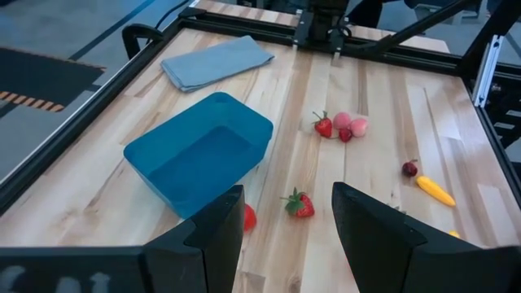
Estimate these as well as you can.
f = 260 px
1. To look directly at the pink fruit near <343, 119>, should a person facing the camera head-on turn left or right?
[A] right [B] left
[B]
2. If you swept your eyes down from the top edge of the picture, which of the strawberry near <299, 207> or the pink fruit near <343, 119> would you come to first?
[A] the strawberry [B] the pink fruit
[B]
